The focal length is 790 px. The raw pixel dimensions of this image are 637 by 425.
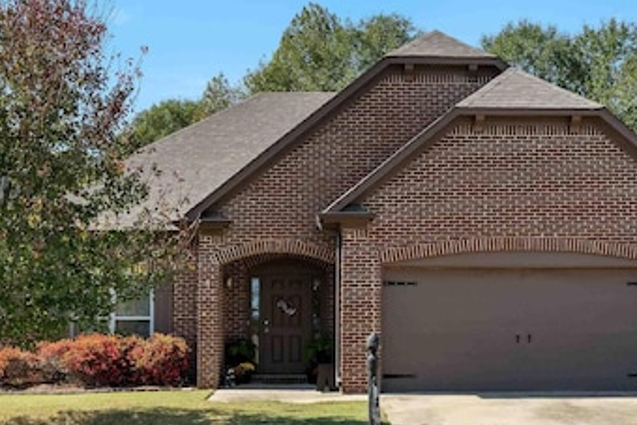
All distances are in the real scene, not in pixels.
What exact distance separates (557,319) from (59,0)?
9515 millimetres

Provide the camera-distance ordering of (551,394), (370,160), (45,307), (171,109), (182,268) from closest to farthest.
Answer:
(45,307)
(182,268)
(551,394)
(370,160)
(171,109)

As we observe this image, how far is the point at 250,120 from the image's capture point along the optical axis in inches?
805

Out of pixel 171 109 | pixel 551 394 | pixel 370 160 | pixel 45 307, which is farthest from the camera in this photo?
pixel 171 109

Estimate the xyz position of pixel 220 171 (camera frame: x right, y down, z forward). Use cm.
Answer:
(-220, -91, 1797)

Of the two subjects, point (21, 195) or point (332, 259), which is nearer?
point (21, 195)

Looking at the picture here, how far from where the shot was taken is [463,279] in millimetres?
13936

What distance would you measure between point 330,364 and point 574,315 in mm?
4545

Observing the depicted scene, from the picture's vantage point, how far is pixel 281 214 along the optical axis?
15.4 m

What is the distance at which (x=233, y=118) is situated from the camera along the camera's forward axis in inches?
815

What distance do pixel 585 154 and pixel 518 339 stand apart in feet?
11.4

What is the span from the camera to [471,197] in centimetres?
1376

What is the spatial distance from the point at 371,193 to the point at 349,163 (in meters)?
2.09

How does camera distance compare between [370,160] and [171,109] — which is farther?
[171,109]

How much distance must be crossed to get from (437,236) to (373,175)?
155 centimetres

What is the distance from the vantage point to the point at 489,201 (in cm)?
1375

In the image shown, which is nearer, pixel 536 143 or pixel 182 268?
pixel 182 268

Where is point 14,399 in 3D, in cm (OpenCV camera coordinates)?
(-504, 311, 1300)

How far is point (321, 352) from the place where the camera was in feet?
50.6

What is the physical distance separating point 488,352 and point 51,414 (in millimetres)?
7342

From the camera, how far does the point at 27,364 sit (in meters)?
15.0

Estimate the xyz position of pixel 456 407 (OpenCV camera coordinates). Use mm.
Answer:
(2144, 3028, 11939)

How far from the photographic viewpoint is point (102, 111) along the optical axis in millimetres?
10122
